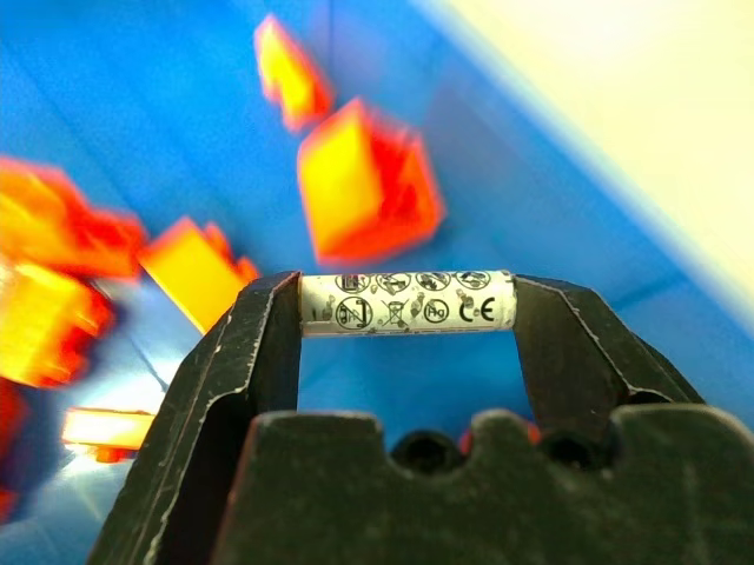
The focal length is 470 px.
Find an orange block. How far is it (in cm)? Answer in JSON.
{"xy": [295, 82], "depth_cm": 16.8}
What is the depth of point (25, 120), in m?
0.159
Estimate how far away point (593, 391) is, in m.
0.070
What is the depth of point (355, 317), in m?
0.103
